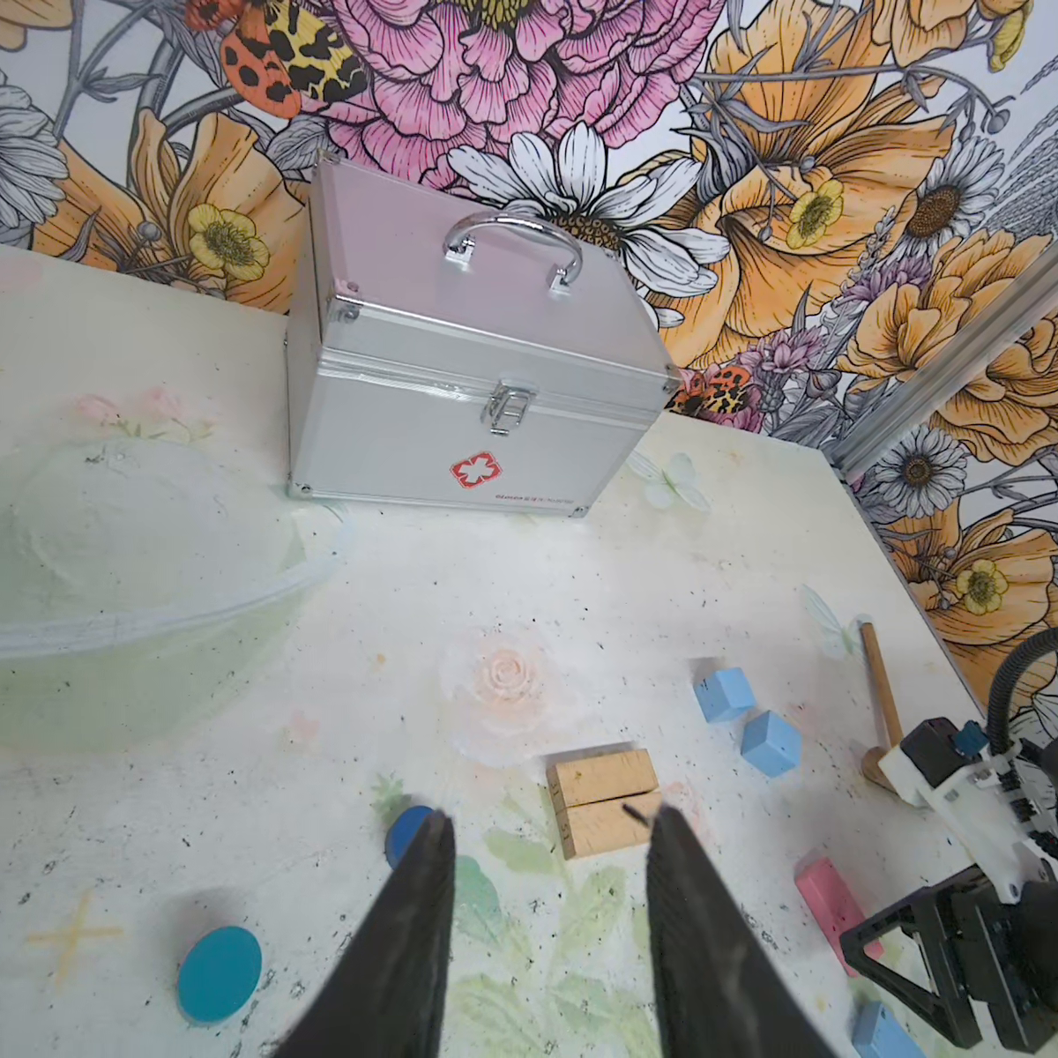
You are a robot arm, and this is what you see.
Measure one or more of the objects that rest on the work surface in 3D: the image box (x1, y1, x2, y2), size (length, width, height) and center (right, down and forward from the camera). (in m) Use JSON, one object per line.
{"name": "blue cube", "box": [741, 712, 802, 778], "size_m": [0.034, 0.029, 0.030], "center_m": [0.186, 0.158, 0.462]}
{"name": "blue cube", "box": [695, 667, 756, 723], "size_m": [0.033, 0.027, 0.030], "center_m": [0.154, 0.126, 0.470]}

